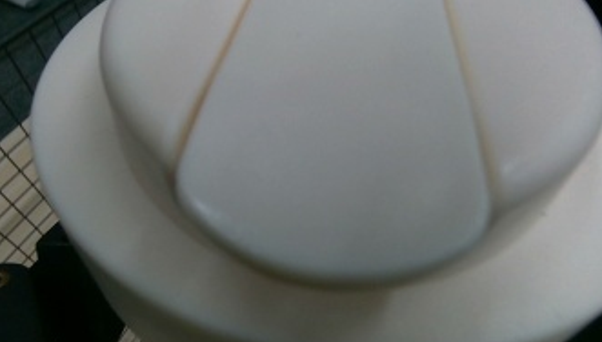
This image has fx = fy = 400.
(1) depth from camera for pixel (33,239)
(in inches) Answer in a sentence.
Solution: In this image, the depth of pixel (33,239) is roughly 10.7in.
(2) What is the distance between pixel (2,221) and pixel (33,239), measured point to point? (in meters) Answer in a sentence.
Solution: distance from pixel (2,221) to pixel (33,239) is roughly 0.031m
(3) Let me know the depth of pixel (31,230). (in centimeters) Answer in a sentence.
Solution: The camera is separated from pixel (31,230) by 27.4cm.
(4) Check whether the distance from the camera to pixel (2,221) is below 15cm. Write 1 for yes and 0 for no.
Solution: 0
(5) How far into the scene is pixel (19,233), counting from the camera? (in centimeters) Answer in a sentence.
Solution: Measured from the camera, pixel (19,233) is 27.2cm away.
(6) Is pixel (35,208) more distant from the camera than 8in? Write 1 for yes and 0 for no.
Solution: 1
